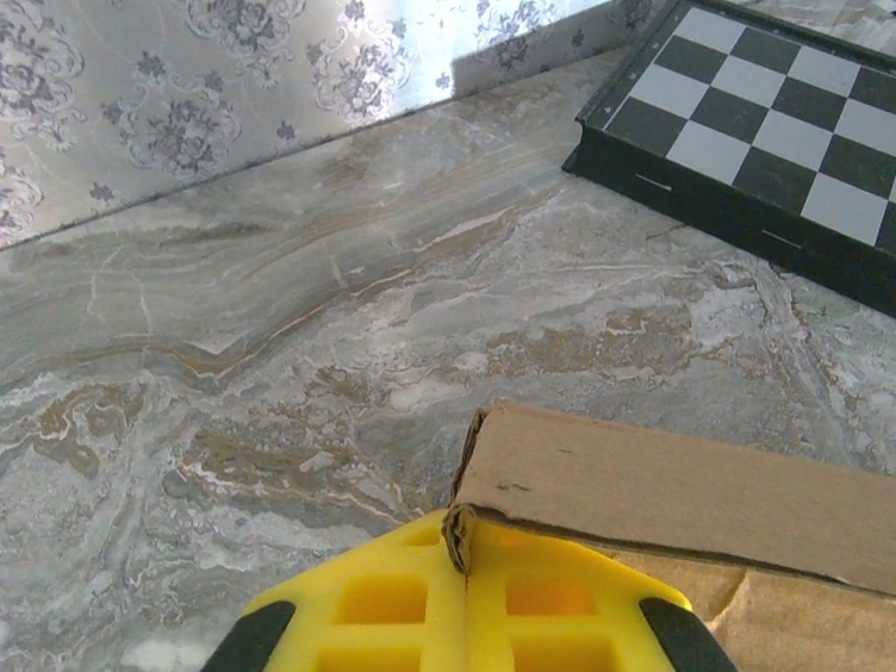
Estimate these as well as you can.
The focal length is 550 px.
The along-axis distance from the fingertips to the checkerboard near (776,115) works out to 30 cm.
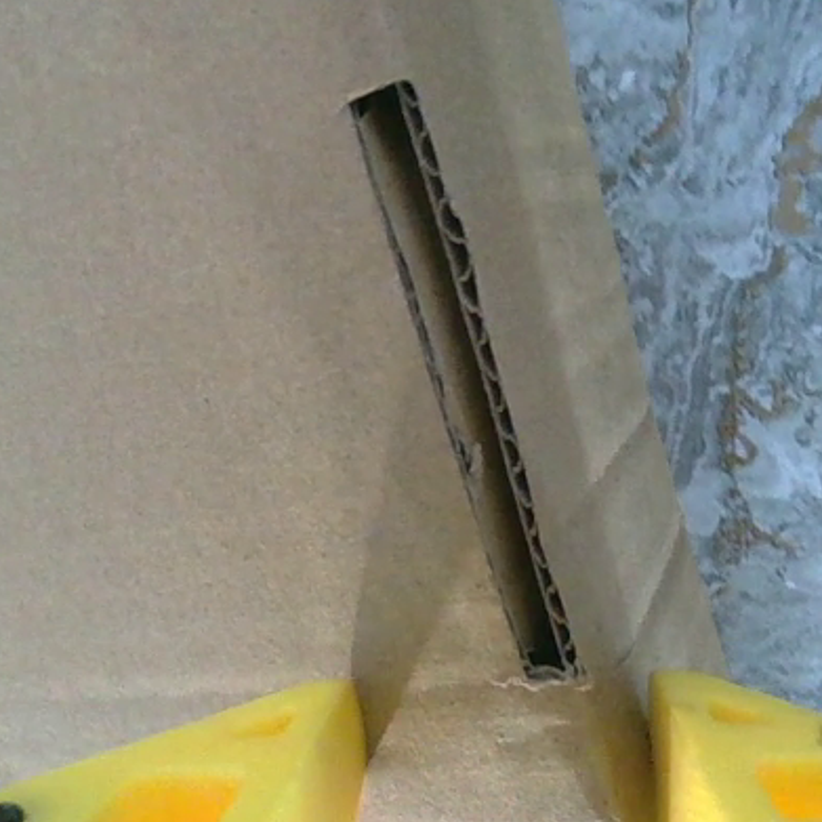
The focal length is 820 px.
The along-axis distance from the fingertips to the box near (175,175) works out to 2 cm.
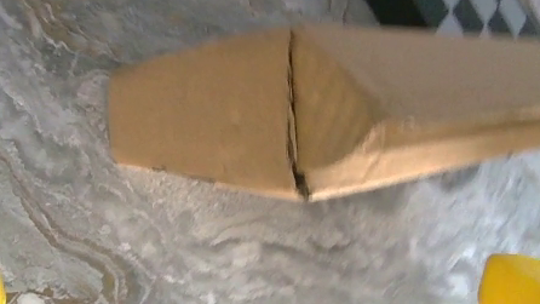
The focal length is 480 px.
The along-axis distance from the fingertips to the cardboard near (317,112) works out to 6 cm.
